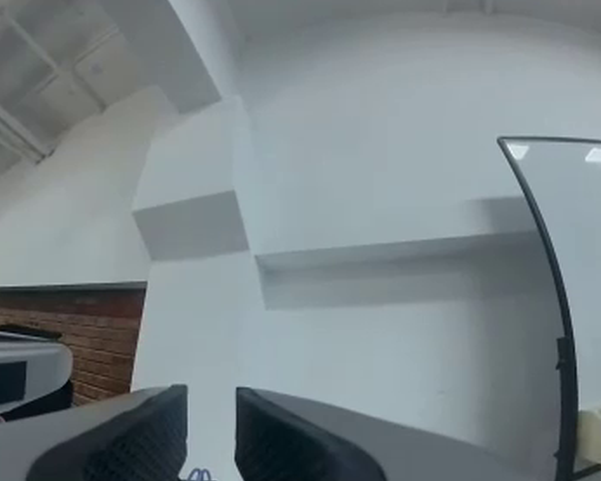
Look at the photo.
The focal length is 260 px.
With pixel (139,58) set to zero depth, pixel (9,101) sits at twenty-four inches.
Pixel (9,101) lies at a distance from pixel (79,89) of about thirty-seven inches.
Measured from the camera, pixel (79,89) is sixty inches away.
